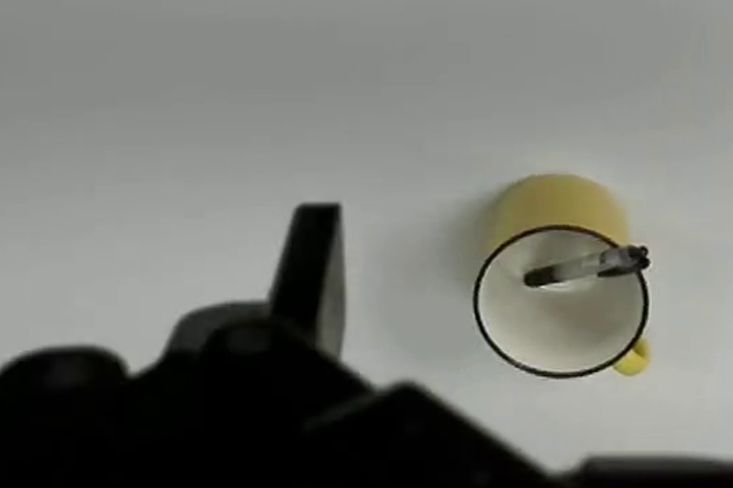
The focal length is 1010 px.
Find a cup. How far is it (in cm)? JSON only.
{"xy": [564, 330], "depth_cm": 59.8}
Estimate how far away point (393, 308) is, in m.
0.67
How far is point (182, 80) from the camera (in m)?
0.62
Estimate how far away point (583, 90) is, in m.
0.60
